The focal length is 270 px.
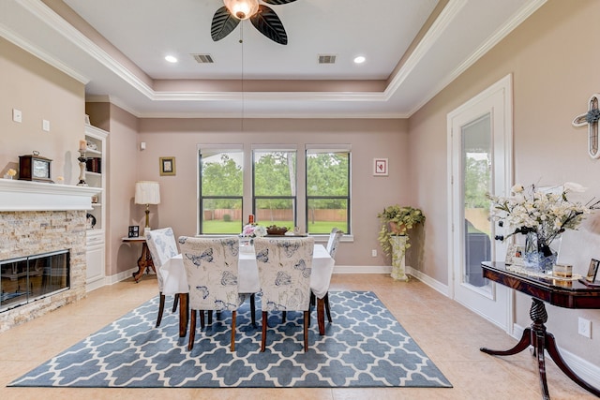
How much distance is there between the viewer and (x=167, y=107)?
15.1ft

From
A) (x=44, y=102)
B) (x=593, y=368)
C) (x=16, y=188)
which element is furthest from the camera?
(x=44, y=102)

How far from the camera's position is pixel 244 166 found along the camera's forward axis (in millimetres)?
4992

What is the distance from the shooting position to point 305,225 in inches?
198

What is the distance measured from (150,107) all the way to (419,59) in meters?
4.20

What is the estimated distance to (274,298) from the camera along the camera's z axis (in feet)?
7.63

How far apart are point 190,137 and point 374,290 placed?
4092 mm

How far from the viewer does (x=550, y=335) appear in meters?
1.90

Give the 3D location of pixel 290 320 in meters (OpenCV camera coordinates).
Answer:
(-0.11, 1.30, 2.92)

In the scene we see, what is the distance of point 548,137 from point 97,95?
5.59 metres

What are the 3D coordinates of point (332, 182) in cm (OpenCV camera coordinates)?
(61, -33, 507)

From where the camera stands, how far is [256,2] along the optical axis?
2203 millimetres

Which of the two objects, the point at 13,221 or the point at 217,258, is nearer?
the point at 217,258

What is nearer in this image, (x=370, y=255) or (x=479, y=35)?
(x=479, y=35)

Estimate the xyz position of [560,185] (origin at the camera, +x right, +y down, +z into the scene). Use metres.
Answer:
(1.98, -0.11, 2.06)

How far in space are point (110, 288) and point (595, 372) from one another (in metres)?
5.32

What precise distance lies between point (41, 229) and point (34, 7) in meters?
2.24

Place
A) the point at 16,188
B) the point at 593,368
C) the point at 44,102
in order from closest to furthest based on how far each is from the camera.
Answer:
the point at 593,368
the point at 16,188
the point at 44,102

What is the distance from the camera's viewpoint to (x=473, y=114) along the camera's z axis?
3.09m

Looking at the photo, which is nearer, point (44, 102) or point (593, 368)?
point (593, 368)

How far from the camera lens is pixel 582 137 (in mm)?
1929

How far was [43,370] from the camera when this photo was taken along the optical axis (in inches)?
80.5

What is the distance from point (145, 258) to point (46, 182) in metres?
1.80
